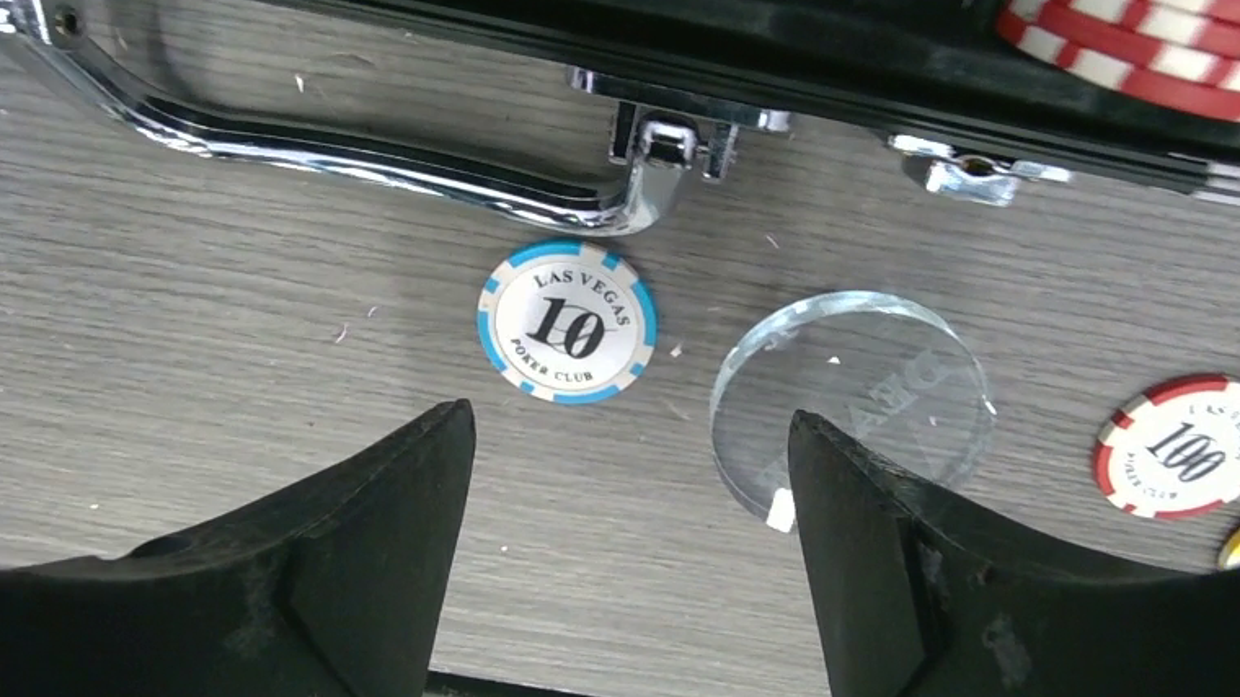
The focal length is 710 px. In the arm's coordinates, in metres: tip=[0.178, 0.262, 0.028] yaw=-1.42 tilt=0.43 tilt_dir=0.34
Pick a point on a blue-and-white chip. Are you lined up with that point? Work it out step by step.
Blue-and-white chip: at (566, 309)
Spot straight below the gripper: (633, 384)
Error right in the image ≈ -0.015 m
Error up in the image ≈ 0.019 m
Image right, in the arm's axes = (cos(yaw), sin(yaw)) = (cos(-1.42), sin(-1.42)) = (0.150, -0.989)
Image up, in the arm's axes = (-sin(yaw), cos(yaw)) = (0.989, 0.150)
Move = error right * image right + error up * image up = -0.015 * (0.150, -0.989) + 0.019 * (0.989, 0.150) = (0.017, 0.018) m
Target = tip + move = (0.178, 0.262) + (0.017, 0.018) = (0.195, 0.280) m
Length of the move = sqrt(0.017^2 + 0.018^2) = 0.025 m
Lined up (within 0.02 m)? 0.025 >= 0.02, so no
